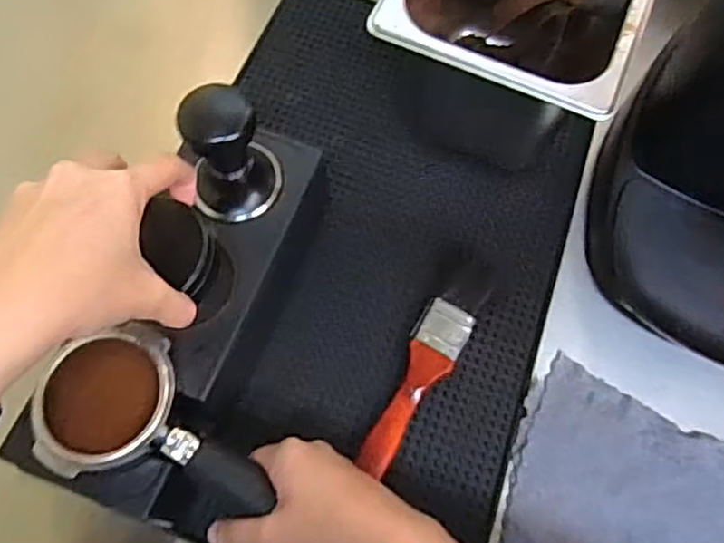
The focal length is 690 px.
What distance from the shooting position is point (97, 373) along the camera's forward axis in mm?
382

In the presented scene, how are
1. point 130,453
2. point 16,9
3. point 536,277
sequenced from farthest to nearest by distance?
point 16,9, point 536,277, point 130,453

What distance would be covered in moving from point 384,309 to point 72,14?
573mm

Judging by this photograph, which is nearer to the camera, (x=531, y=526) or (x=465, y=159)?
(x=531, y=526)

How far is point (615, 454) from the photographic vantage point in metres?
0.474

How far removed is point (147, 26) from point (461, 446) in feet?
2.100

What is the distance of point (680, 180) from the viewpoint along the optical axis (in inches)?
18.60

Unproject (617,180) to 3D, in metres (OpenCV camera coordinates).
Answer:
(0.189, -0.067, 0.494)

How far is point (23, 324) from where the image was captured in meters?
0.269

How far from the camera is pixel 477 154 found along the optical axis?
21.48 inches

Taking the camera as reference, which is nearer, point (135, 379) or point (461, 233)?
point (135, 379)

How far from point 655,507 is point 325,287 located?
26.5cm

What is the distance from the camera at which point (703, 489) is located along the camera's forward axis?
0.467 m

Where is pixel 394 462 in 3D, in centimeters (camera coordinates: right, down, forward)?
(2.2, 12.3, 47.0)

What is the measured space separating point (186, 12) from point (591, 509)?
702 millimetres

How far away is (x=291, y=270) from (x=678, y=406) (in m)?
0.407

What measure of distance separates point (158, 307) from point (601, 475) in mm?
315

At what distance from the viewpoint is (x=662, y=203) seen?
48.3 cm

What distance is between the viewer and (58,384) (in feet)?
1.244

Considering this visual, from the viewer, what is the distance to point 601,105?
393 millimetres

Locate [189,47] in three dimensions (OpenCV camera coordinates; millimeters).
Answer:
(-216, -283, 843)

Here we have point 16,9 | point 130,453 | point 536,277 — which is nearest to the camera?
point 130,453

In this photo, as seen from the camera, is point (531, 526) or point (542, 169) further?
point (542, 169)
